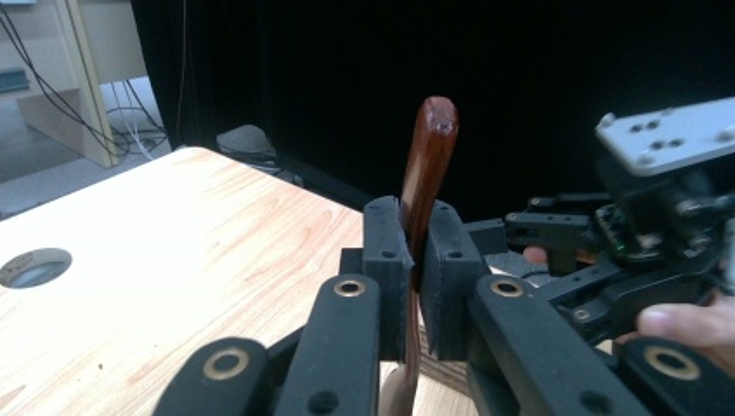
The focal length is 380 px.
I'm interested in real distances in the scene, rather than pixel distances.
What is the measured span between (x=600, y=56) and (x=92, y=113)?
5.148ft

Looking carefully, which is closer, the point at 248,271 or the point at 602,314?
the point at 602,314

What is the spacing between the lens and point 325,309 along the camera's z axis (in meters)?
0.07

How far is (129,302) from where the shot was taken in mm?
309

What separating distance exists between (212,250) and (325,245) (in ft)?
0.37

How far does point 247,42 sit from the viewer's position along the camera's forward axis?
1.35 metres

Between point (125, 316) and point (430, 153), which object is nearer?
point (430, 153)

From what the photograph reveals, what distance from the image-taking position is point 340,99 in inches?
48.82

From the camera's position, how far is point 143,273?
1.101 ft

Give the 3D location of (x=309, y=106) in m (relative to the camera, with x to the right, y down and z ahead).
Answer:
(-0.205, -0.355, 1.331)

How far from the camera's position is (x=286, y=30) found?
1.25 meters

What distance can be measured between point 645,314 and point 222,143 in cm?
160.3

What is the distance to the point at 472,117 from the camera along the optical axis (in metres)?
1.01

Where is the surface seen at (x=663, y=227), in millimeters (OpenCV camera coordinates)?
(143, 10, 179)

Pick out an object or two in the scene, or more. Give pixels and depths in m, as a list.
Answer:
- dark wooden spoon (430, 148): 0.081 m

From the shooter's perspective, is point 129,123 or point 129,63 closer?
point 129,63

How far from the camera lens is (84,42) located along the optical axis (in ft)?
3.99

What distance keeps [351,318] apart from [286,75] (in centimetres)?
138.4
